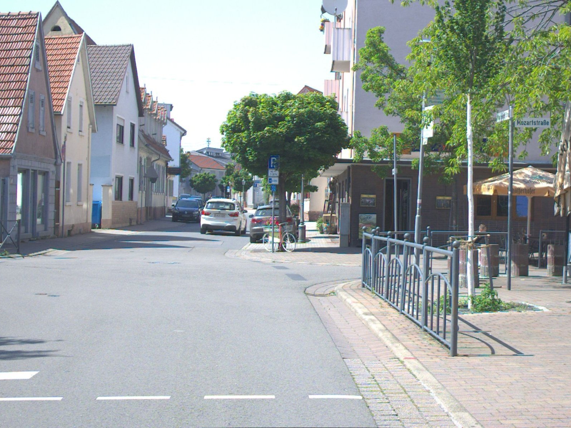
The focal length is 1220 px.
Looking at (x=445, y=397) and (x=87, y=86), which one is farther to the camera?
(x=87, y=86)

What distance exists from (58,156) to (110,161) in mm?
14743

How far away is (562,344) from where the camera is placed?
39.5 feet

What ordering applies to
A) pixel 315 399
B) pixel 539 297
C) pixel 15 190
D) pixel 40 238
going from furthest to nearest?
pixel 40 238, pixel 15 190, pixel 539 297, pixel 315 399

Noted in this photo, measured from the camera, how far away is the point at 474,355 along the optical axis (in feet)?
36.9

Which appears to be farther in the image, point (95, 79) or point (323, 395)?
point (95, 79)

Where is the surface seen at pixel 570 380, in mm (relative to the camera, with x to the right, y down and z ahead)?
(2288, 1327, 9801)

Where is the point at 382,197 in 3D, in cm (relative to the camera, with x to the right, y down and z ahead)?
(322, -54, 4072)

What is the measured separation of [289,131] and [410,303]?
2087cm

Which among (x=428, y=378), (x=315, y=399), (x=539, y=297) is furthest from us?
(x=539, y=297)

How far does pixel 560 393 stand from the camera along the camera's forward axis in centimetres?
903

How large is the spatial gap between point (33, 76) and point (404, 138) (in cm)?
1294

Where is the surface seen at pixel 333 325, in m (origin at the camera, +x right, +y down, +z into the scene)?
(0.59, 1.35, 14.87)

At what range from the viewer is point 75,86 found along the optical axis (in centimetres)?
4584

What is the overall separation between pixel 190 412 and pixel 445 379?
8.29 feet

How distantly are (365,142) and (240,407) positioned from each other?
27412mm

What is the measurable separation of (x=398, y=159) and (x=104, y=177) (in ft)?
71.2

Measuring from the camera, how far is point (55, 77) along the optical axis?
4238cm

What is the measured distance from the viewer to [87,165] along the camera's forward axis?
48.4m

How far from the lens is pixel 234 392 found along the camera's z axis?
9248mm

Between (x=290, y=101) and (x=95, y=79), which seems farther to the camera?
(x=95, y=79)

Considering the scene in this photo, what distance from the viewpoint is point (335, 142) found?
37.5m

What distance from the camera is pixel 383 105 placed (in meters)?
40.7
